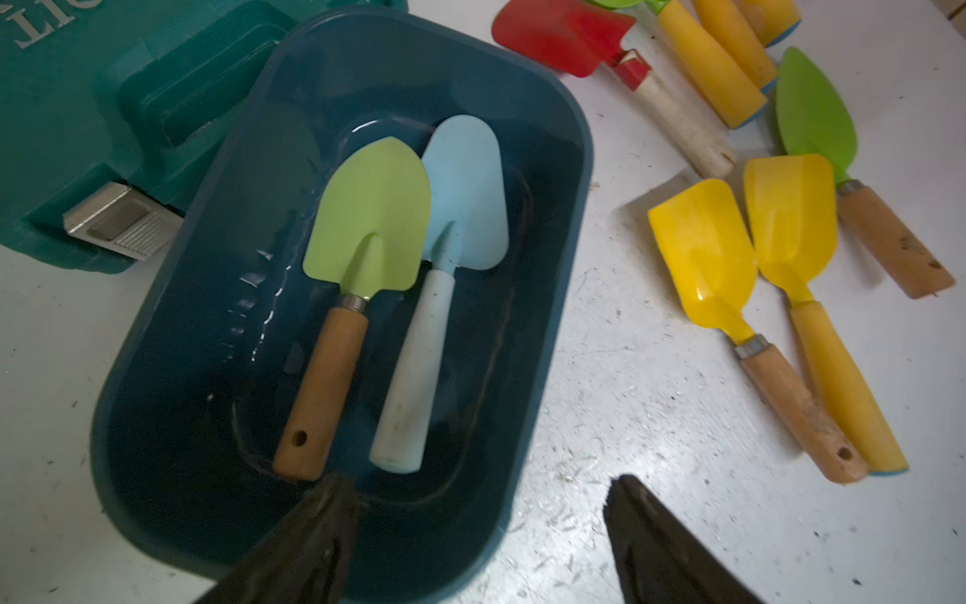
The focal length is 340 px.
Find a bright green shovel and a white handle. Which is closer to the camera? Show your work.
Bright green shovel: at (364, 252), depth ≈ 20.4 cm
White handle: at (394, 454), depth ≈ 16.0 cm
Compare the depths: 16.0 < 20.4
Answer: white handle
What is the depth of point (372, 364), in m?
0.202
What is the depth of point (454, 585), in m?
0.123
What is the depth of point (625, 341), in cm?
22.7
